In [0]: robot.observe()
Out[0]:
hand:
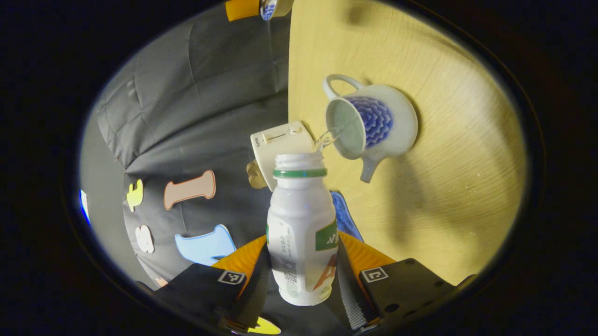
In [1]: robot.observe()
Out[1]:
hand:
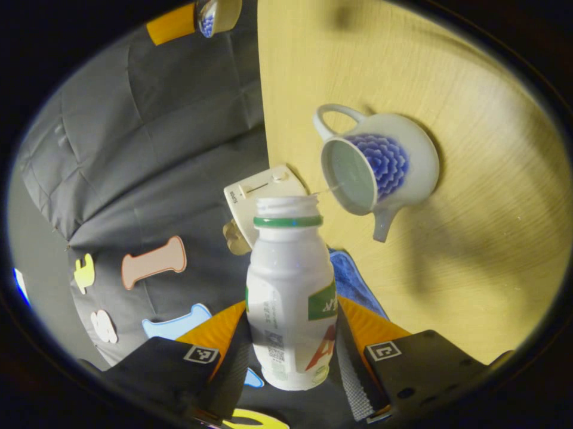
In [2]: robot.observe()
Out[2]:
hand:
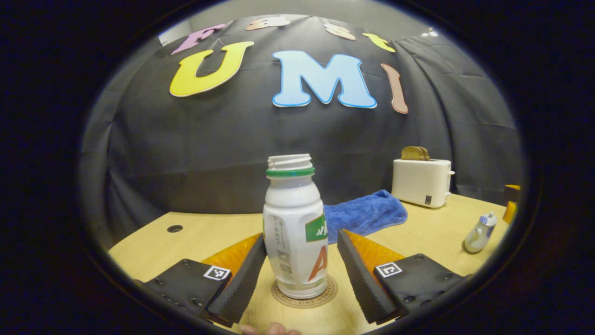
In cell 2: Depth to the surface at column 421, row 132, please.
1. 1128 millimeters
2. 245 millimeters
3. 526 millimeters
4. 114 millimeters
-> 3
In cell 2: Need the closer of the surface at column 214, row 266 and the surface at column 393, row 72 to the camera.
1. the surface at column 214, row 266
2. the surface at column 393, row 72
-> 1
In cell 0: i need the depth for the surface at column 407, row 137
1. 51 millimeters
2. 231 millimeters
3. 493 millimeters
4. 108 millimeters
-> 4
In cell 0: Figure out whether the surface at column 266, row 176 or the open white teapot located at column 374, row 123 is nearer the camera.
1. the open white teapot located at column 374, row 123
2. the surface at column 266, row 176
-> 1
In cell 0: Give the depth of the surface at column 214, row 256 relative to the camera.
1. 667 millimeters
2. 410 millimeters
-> 2
